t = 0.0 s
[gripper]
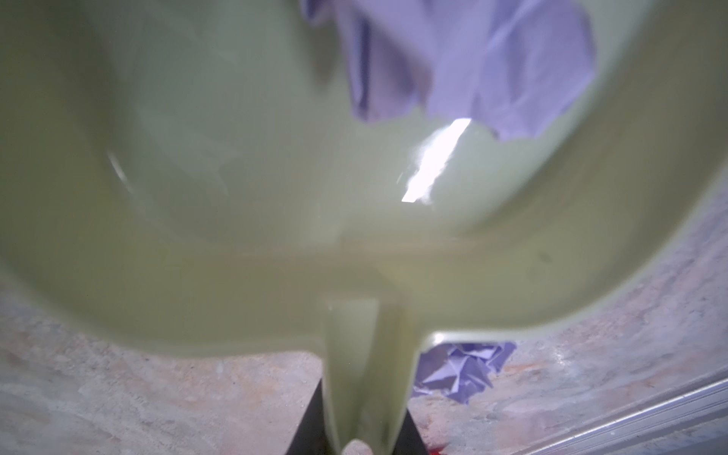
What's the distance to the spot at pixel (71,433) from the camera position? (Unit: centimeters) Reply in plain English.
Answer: The camera is separated from the spot at pixel (71,433) by 15.1cm.
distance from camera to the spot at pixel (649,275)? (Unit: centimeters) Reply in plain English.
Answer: The spot at pixel (649,275) appears at a camera distance of 9.6cm.
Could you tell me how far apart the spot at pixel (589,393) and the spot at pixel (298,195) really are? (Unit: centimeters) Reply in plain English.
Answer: distance from the spot at pixel (589,393) to the spot at pixel (298,195) is roughly 21.8cm
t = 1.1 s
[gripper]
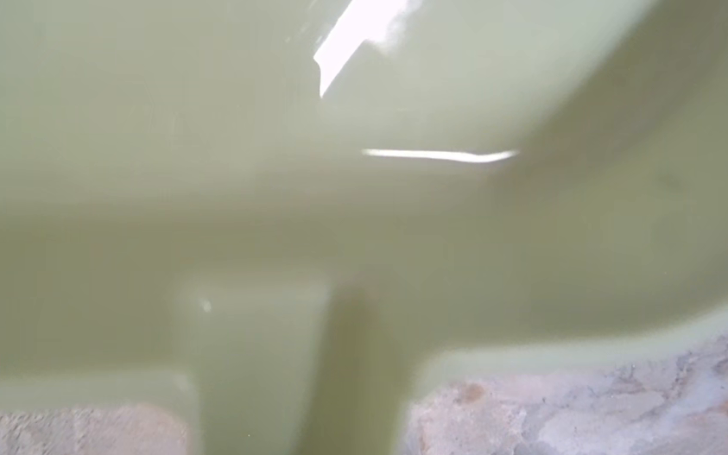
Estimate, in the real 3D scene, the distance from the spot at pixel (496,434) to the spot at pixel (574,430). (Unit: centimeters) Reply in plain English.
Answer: The Euclidean distance from the spot at pixel (496,434) to the spot at pixel (574,430) measures 3.4cm.
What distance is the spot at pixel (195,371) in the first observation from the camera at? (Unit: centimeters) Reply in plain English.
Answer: The distance from the camera to the spot at pixel (195,371) in the first observation comes out to 11.8cm.
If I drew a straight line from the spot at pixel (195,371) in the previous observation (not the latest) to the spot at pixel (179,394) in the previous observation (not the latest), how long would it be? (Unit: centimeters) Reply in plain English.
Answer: The straight-line distance between the spot at pixel (195,371) in the previous observation (not the latest) and the spot at pixel (179,394) in the previous observation (not the latest) is 2.6cm.
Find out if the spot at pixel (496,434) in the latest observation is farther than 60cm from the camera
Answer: No.
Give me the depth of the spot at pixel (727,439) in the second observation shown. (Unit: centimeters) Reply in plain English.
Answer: The z-distance from the camera to the spot at pixel (727,439) in the second observation shown is 29.6cm.
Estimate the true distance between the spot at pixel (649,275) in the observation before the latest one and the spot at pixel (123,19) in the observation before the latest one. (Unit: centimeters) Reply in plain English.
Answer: The Euclidean distance from the spot at pixel (649,275) in the observation before the latest one to the spot at pixel (123,19) in the observation before the latest one measures 17.0cm.
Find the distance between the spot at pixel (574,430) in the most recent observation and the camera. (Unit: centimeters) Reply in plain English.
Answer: In camera coordinates, the spot at pixel (574,430) in the most recent observation has a depth of 28.3cm.
